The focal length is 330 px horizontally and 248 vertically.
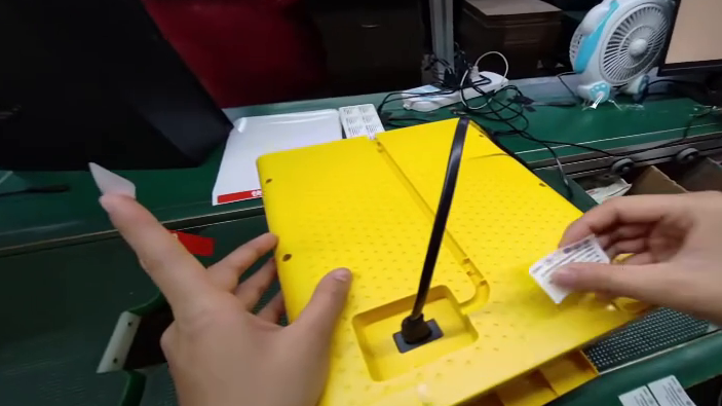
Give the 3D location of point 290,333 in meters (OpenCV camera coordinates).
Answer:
(-0.033, 0.086, 0.181)

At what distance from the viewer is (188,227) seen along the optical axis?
0.58 meters

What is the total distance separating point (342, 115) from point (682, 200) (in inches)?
26.99

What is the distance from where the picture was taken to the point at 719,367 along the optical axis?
223 millimetres

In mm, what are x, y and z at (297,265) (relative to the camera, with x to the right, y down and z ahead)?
(-39, 56, 248)

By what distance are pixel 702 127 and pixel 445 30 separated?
0.64 m

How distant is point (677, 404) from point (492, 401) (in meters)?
0.19

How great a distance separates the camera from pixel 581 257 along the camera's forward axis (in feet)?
0.51

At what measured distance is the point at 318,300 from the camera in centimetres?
19.9

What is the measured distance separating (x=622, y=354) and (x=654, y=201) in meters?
0.28

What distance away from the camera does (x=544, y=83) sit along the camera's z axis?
2.549ft

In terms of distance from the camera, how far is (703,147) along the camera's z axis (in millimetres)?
548

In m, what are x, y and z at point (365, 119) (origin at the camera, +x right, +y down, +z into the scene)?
(0.014, -0.224, 0.710)

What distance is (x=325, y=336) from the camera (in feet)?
0.61

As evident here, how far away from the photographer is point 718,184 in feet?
1.75

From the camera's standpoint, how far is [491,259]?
210 mm
